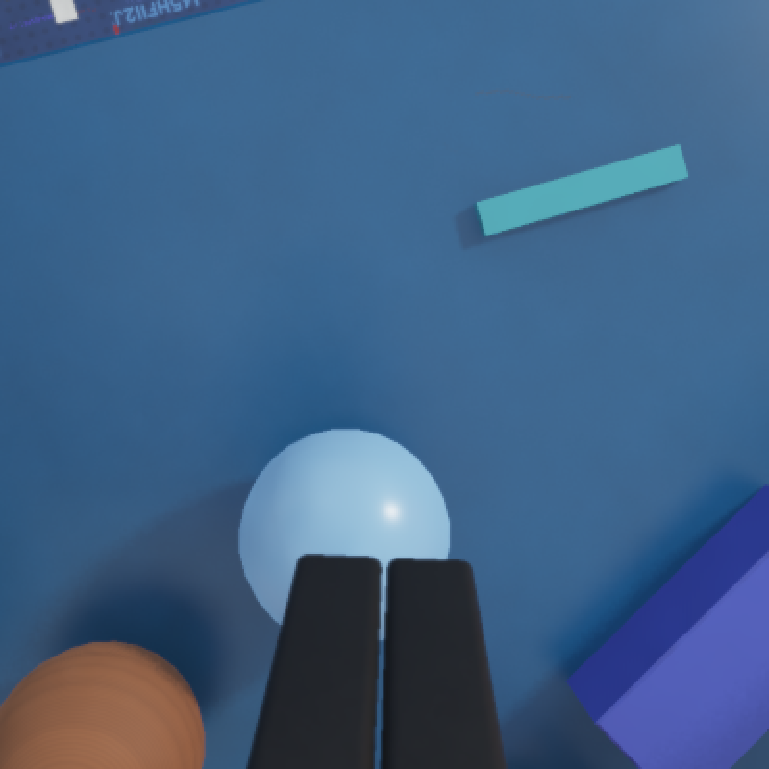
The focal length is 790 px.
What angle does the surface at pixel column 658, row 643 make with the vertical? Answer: about 0°
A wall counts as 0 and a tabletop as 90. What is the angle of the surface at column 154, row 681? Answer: about 10°
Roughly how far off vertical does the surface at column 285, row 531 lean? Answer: about 53°
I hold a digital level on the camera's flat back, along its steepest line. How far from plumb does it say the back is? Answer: about 83°
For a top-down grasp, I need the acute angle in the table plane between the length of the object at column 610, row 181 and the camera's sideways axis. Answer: about 16°
